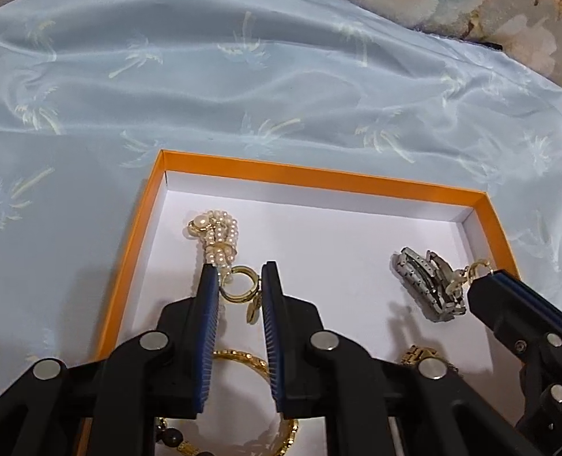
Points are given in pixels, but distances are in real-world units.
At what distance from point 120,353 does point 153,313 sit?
8.6 centimetres

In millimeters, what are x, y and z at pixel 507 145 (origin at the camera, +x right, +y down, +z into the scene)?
(210, -66, 271)

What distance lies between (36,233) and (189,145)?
117 millimetres

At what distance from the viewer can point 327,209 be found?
0.213 meters

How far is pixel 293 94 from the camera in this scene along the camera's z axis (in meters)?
0.243

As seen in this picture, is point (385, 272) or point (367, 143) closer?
point (385, 272)

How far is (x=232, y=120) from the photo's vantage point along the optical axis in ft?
0.788

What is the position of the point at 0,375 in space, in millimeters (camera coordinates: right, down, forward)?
(-126, 76, 116)

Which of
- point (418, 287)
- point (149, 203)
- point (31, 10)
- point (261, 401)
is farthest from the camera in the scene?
point (31, 10)

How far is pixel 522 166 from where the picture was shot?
10.45 inches

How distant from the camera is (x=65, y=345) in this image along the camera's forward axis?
137 mm

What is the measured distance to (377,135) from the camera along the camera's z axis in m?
0.255

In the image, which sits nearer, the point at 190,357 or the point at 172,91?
the point at 190,357

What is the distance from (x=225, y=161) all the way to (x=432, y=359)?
0.145 metres

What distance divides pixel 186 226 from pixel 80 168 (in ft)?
0.278

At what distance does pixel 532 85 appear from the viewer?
1.136 feet

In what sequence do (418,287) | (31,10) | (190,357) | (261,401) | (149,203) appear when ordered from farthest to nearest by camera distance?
1. (31,10)
2. (418,287)
3. (149,203)
4. (261,401)
5. (190,357)

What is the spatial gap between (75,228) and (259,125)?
0.470ft

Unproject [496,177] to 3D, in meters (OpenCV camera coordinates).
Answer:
(0.186, -0.036, 0.261)

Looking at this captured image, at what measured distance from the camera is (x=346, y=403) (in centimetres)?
6.5

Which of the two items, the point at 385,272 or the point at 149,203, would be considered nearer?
the point at 149,203

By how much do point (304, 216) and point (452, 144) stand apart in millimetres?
153

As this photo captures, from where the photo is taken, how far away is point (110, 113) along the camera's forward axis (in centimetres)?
22.4
